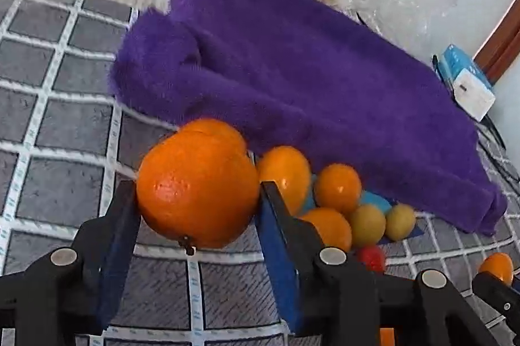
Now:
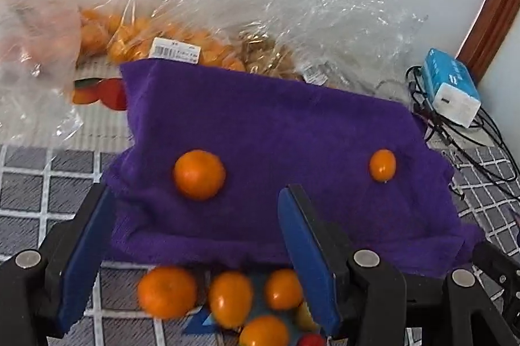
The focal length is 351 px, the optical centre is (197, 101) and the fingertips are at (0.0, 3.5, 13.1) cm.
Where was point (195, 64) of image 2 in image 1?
out of view
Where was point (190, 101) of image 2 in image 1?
out of view
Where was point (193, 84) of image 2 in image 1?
out of view
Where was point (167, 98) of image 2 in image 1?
out of view
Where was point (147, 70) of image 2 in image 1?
out of view
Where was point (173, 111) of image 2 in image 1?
[219, 0]
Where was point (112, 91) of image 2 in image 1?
out of view
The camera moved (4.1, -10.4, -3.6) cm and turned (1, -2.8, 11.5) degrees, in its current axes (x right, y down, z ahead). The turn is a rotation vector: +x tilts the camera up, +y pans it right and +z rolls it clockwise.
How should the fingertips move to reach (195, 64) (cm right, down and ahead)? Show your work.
In image 1: out of view, so can't triangulate
Estimated depth ≈ 37.9 cm
Right of the camera = (x − centre x) × depth / focal length = (195 − 197) × 37.9 / 351 = -0.2 cm
Down from the camera = (y − centre y) × depth / focal length = (64 − 101) × 37.9 / 351 = -4.0 cm
From the fingertips = (right, down, depth) − fingertips = (-0.2, -4.0, 37.9) − (0.0, 3.5, 13.1) = (-0.2, -7.5, 24.8) cm
Between the fingers? no
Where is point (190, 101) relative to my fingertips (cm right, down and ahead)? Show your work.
In image 1: out of view, so can't triangulate
Estimated depth ≈ 36.0 cm
Right of the camera = (x − centre x) × depth / focal length = (190 − 197) × 36.0 / 351 = -0.7 cm
Down from the camera = (y − centre y) × depth / focal length = (101 − 101) × 36.0 / 351 = 0.0 cm
From the fingertips = (right, down, depth) − fingertips = (-0.7, 0.0, 36.0) − (0.0, 3.5, 13.1) = (-0.7, -3.5, 22.9) cm
Between the fingers? no
